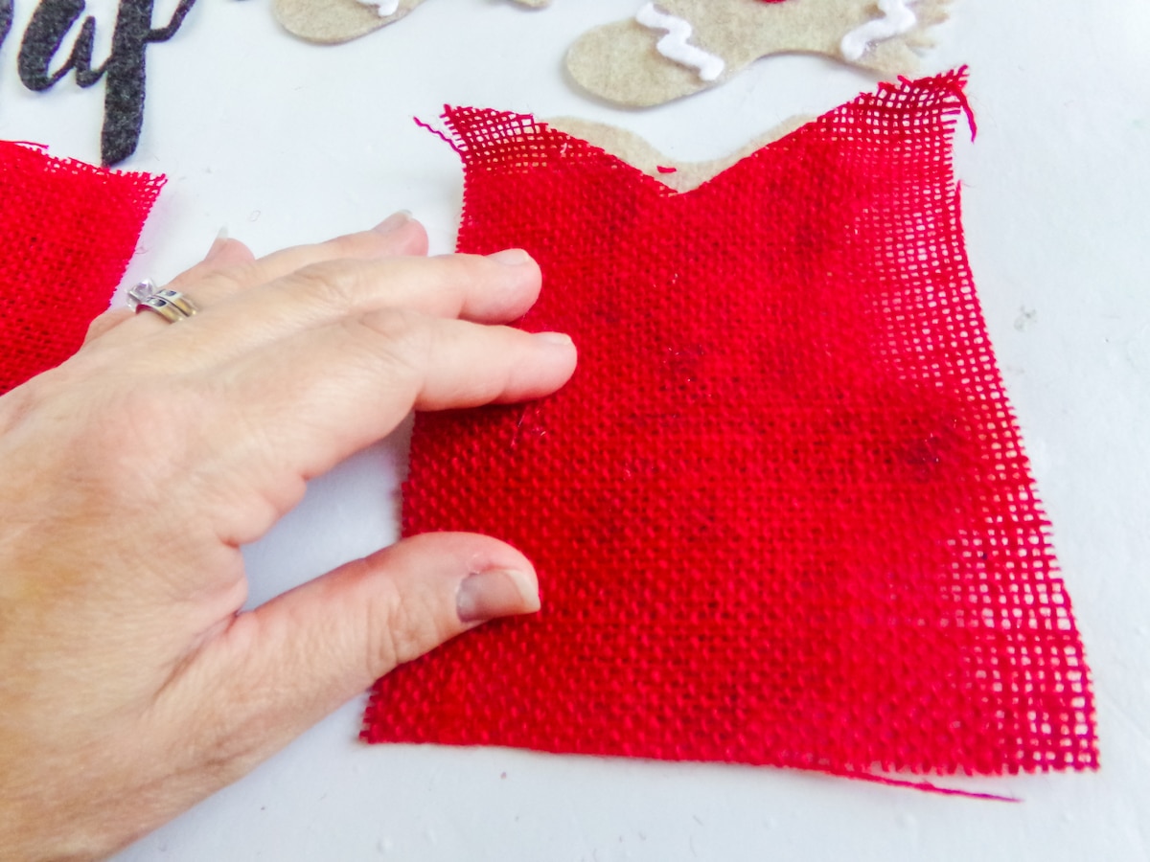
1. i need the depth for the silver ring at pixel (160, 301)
I'd estimate 8.1 in.
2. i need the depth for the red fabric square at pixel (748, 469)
I'd estimate 7.8 in.
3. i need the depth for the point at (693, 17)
I'd estimate 10.4 in.
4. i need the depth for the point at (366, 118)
I'd estimate 10.6 in.
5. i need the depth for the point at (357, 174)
I'd estimate 10.2 in.
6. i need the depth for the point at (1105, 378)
I'd estimate 8.3 in.
